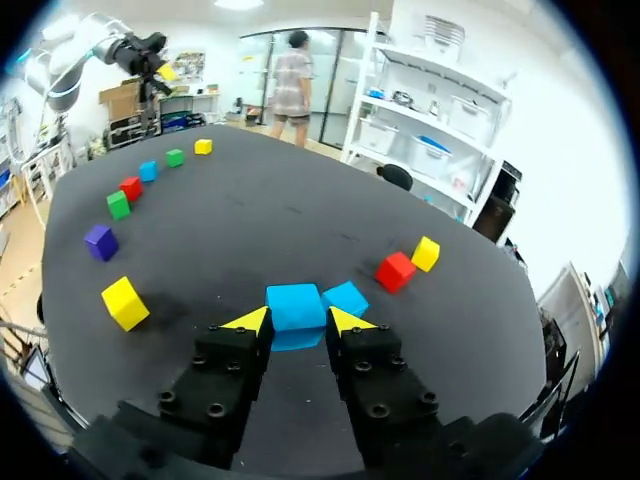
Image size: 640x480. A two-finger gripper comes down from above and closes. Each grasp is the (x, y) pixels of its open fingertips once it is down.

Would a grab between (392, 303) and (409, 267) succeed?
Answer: Yes

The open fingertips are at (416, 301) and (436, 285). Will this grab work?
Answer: No

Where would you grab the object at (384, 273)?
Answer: [[375, 259], [413, 295]]

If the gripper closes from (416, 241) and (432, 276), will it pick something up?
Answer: Yes

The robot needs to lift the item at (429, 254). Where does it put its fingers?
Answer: [[408, 248], [437, 266]]

